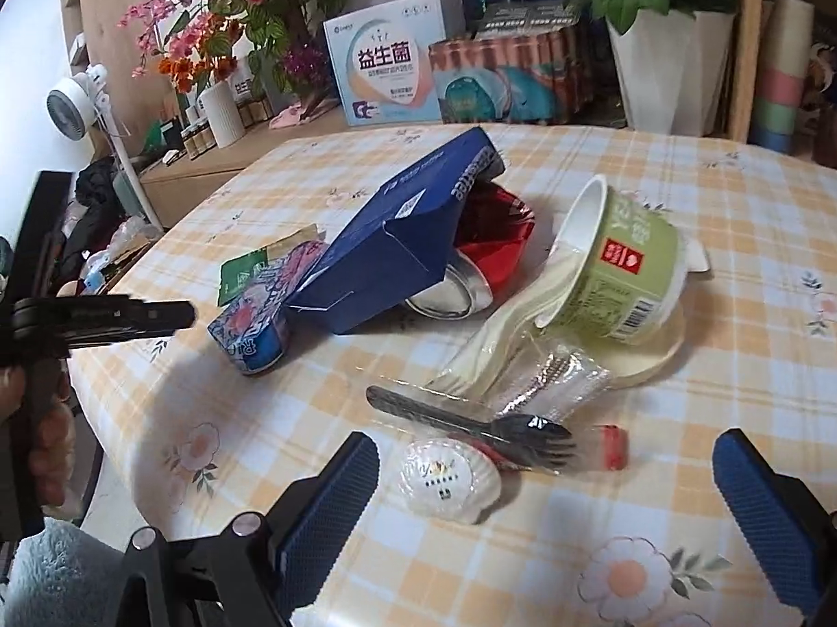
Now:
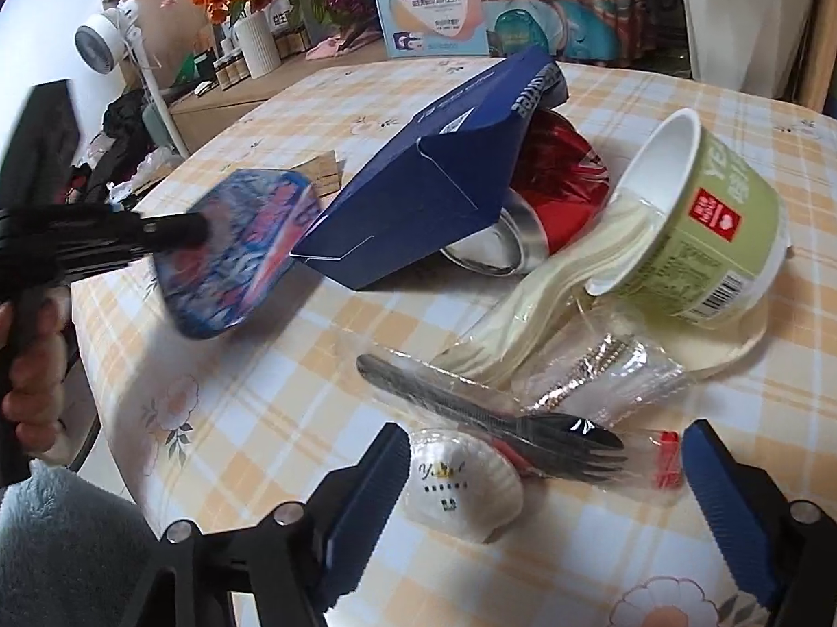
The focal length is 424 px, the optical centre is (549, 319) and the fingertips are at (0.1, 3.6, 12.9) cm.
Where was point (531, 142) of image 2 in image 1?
[472, 208]
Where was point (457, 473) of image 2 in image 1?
[449, 468]
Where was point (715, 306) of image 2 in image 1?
[634, 325]
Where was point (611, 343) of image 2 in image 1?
[555, 361]
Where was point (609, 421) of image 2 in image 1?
[558, 418]
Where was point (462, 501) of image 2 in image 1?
[455, 490]
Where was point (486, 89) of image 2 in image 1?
[434, 171]
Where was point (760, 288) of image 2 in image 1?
[667, 307]
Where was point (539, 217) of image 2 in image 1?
[480, 268]
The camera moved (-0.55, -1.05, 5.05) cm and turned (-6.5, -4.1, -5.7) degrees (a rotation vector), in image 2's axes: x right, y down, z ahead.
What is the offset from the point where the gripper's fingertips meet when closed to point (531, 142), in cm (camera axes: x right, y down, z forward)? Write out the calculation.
Match in image 1: (472, 208)
Lens distortion: too large to triangulate
Depth: about 21.8 cm
Right of the camera: about -1.0 cm
Down from the camera: about -9.7 cm
Offset = (right, down, depth) - fingertips = (-1.0, -9.7, 21.8) - (0.1, 3.6, 12.9) = (-1.1, -13.3, 8.9) cm
If I closed now, would that point be between the fingertips? no
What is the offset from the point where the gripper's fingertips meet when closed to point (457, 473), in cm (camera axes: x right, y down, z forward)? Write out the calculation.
Match in image 1: (449, 468)
Lens distortion: small
Without the rotation = (449, 468) rotated by (6.5, 4.1, 5.7) degrees = (472, 406)
Shift in y = 406 - 473 = -67 px
Pixels from centre = 406 - 319 = 87 px
Depth = (focal length * move down - pixels from centre * move ahead) / shift = (424 * (-1.05) - 87 * 5.05) / (-67) = (-445.2 - 439.35) / (-67) = -884.55 / (-67) = 13.2 cm
Right of the camera: about -3.0 cm
Down from the camera: about 5.1 cm
Offset = (right, down, depth) - fingertips = (-3.0, 5.1, 13.2) - (0.1, 3.6, 12.9) = (-3.1, 1.5, 0.3) cm
If I closed now, would that point be between the fingertips? maybe
